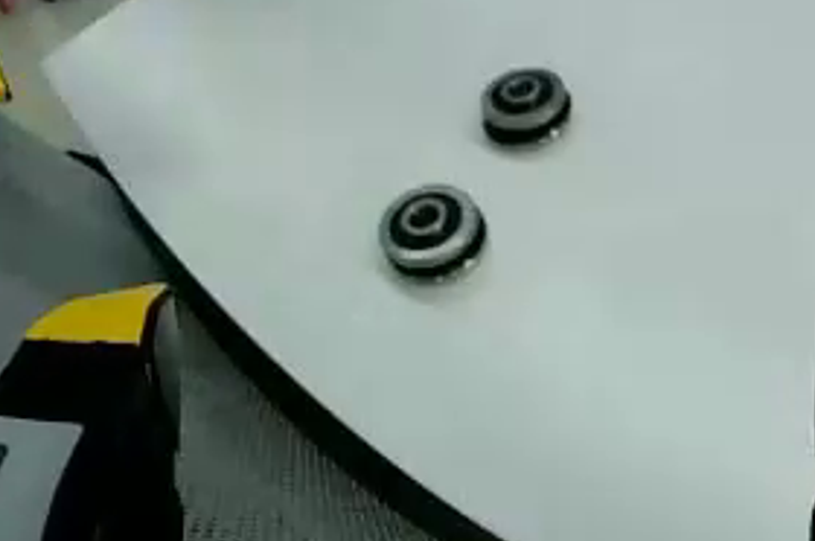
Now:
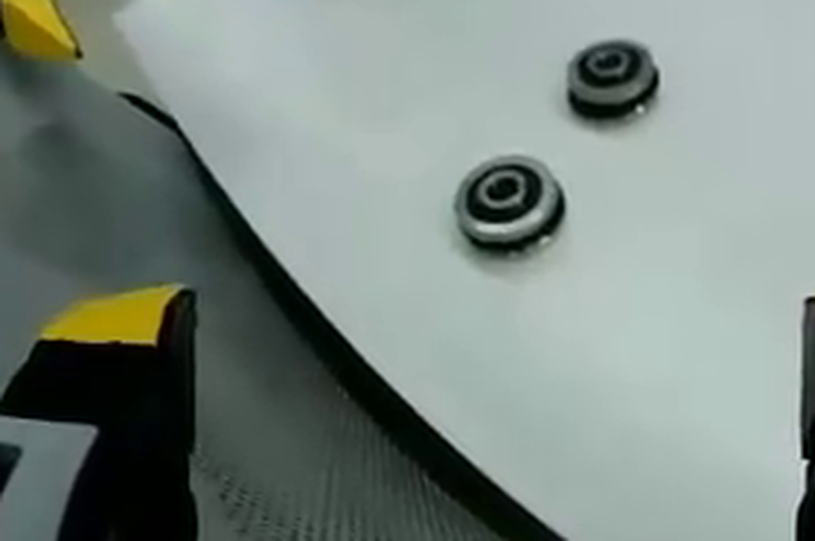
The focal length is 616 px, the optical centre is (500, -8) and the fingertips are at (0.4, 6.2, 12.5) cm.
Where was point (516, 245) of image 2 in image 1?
[441, 270]
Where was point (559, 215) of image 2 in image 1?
[480, 239]
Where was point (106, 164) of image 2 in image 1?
[39, 198]
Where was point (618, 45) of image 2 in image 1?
[530, 72]
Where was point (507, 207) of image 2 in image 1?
[429, 234]
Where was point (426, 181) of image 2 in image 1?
[349, 212]
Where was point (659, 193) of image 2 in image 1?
[577, 212]
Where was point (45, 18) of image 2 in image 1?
out of view
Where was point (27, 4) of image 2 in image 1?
out of view
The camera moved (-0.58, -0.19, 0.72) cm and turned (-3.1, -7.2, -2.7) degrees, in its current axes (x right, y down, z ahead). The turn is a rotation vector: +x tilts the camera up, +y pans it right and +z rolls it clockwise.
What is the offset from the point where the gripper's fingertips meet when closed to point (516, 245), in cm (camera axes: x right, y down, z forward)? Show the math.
Match in image 1: (441, 270)
Lens distortion: too large to triangulate
Estimated depth ≈ 22.0 cm
Right of the camera ≈ 0.6 cm
Down from the camera ≈ 9.6 cm
Offset = (right, down, depth) - fingertips = (0.6, 9.6, 22.0) - (0.4, 6.2, 12.5) = (0.2, 3.4, 9.5) cm
Would the fingertips close on that exact spot? no
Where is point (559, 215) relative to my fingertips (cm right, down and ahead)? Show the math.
Match in image 1: (480, 239)
Lens distortion: too large to triangulate
Estimated depth ≈ 23.0 cm
Right of the camera ≈ 2.3 cm
Down from the camera ≈ 8.8 cm
Offset = (right, down, depth) - fingertips = (2.3, 8.8, 23.0) - (0.4, 6.2, 12.5) = (1.9, 2.6, 10.5) cm
Would the fingertips close on that exact spot? no
